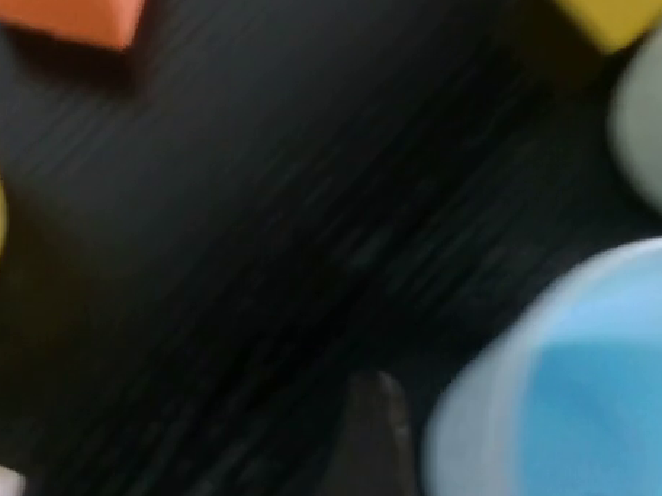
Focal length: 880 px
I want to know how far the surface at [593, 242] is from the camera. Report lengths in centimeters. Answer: It's roughly 24.9 cm from the lens.
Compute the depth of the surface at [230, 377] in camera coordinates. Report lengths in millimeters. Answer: Close to 225 mm.
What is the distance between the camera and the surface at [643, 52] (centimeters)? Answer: About 23.8 cm from the camera.
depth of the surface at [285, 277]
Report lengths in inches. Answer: Its depth is about 9.2 in.
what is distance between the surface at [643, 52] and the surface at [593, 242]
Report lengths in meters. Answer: ~0.052 m
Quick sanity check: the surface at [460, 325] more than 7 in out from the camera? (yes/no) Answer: Yes.
